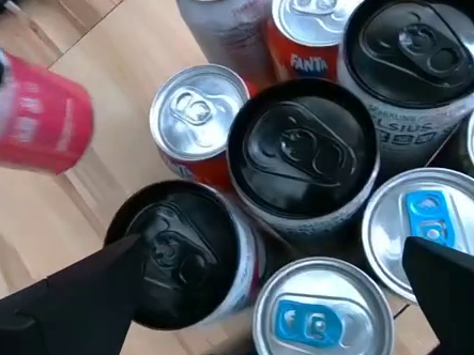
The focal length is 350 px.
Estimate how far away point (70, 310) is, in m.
0.067
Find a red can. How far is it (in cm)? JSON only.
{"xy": [306, 24], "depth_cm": 17.8}
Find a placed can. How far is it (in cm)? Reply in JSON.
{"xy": [323, 323], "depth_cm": 13.2}
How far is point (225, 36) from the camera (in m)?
0.215
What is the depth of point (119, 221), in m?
0.134
